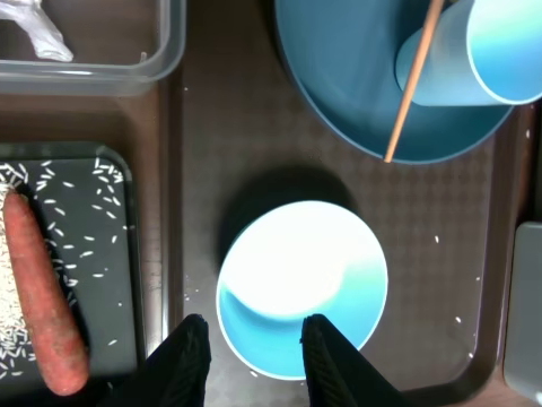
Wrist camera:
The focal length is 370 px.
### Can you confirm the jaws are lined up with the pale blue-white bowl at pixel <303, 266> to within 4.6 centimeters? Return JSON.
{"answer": false}

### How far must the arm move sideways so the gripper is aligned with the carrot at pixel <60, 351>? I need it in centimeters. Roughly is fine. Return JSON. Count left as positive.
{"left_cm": 12}

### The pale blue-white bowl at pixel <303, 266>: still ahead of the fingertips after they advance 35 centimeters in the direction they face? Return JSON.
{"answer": false}

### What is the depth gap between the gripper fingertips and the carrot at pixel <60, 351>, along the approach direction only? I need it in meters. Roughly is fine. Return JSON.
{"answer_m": 0.09}

